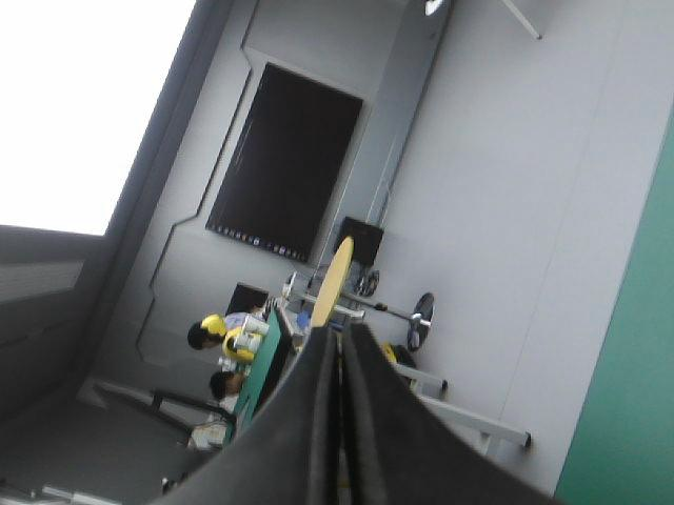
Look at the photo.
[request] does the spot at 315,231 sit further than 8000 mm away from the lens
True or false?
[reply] false
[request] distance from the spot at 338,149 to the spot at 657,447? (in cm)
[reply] 398.4 cm
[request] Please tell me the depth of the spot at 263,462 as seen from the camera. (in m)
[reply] 0.067 m
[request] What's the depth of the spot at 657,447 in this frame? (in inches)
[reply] 20.1 in
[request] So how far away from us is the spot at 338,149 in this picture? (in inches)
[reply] 172.8 in
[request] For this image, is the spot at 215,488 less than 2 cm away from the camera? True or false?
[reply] false
